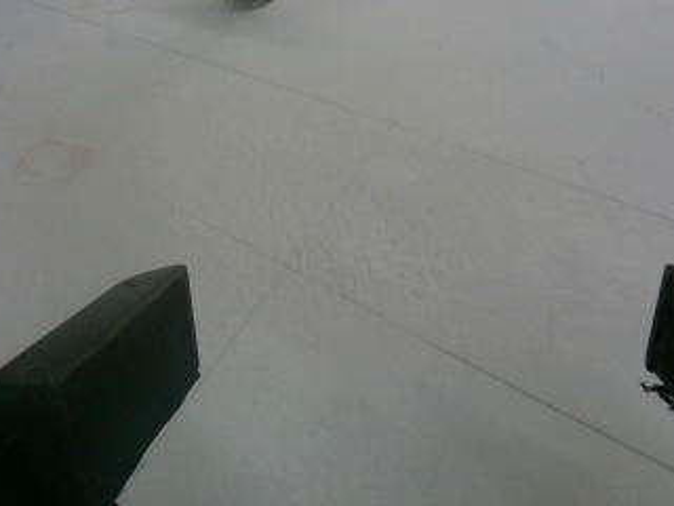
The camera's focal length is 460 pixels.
For my depth test, please say which of the point at (483, 22) and the white table at (439, 190) is the farther object.
=> the point at (483, 22)
Between the point at (241, 281) and the point at (500, 382), what's closest to the camera?
=> the point at (500, 382)
please estimate depth for the point at (527, 30)
=> about 24.9 cm
What distance separates the point at (434, 28) from the camera?
=> about 26.5 cm
What's nearer the camera in this picture, the point at (422, 325) or the point at (394, 30)?
=> the point at (422, 325)
